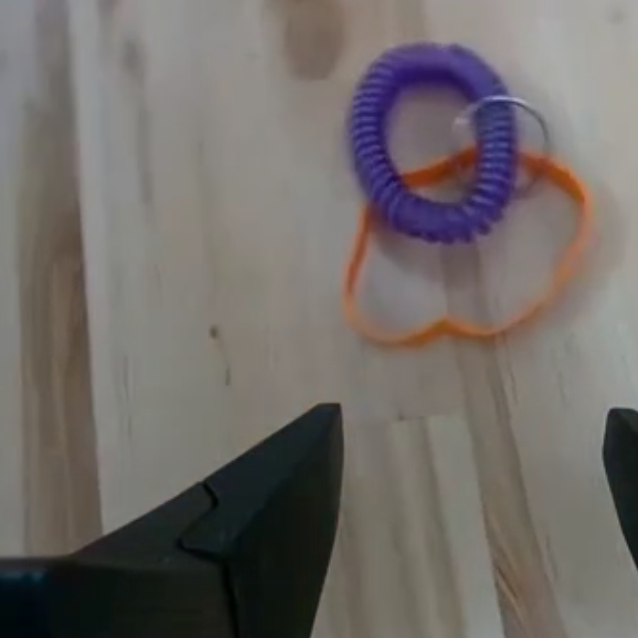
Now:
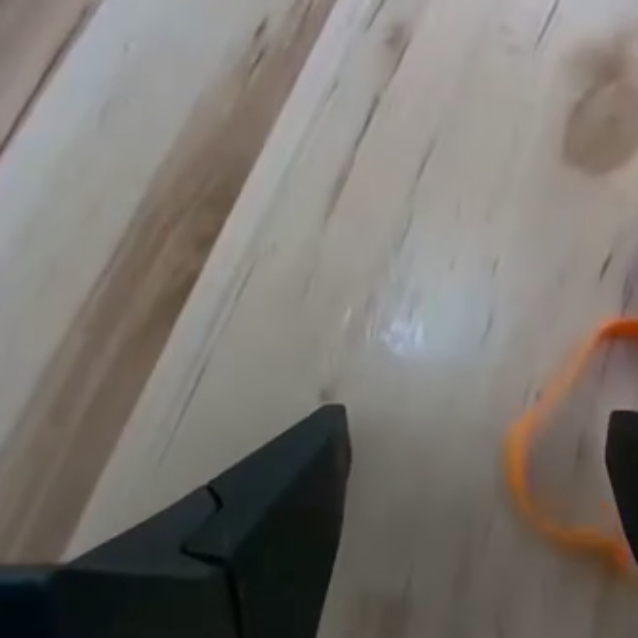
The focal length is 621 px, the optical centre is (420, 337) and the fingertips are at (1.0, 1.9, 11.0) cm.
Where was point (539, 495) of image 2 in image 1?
[382, 325]
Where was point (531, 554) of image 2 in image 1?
[395, 359]
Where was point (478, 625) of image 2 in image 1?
[385, 416]
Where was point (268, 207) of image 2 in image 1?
[107, 234]
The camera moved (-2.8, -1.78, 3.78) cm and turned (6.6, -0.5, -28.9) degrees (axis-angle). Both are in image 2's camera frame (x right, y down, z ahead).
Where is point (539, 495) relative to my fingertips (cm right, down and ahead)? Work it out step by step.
In image 1: (382, 325)
Lens distortion: small
Without the rotation = (382, 325) rotated by (-6.6, 0.5, 28.9) degrees = (380, 378)
Disparity in x = 380 − 539 = -159 px
Pixels from centre = 380 − 420 = -40 px
Depth = (focal length × move right − pixels from centre × move ahead) ÷ disparity = (621 × (-2.8) − (-40) × 3.78) ÷ (-159) = (-1738.8 − (-151.2)) ÷ (-159) = -1587.6 ÷ (-159) = 10.0 cm
Right of the camera = (x − centre x) × depth ÷ focal length = (539 − 420) × 10.0 ÷ 621 = 1.9 cm
Down from the camera = (y − centre y) × depth ÷ focal length = (495 − 337) × 10.0 ÷ 621 = 2.5 cm
Offset = (right, down, depth) − fingertips = (1.9, 2.5, 10.0) − (1.0, 1.9, 11.0) = (0.9, 0.6, -1.0) cm
Is that point where the fingertips would close? yes
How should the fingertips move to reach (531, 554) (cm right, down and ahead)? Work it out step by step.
In image 1: (395, 359)
Lens distortion: small
Without the rotation = (395, 359) rotated by (-6.6, 0.5, 28.9) degrees = (375, 414)
Disparity in x = 375 − 531 = -156 px
Pixels from centre = 375 − 420 = -45 px
Depth = (focal length × move right − pixels from centre × move ahead) ÷ disparity = (621 × (-2.8) − (-45) × 3.78) ÷ (-156) = (-1738.8 − (-170.1)) ÷ (-156) = -1568.7 ÷ (-156) = 10.1 cm
Right of the camera = (x − centre x) × depth ÷ focal length = (531 − 420) × 10.1 ÷ 621 = 1.8 cm
Down from the camera = (y − centre y) × depth ÷ focal length = (554 − 337) × 10.1 ÷ 621 = 3.5 cm
Offset = (right, down, depth) − fingertips = (1.8, 3.5, 10.1) − (1.0, 1.9, 11.0) = (0.8, 1.6, -0.9) cm
Is that point where the fingertips would close? maybe
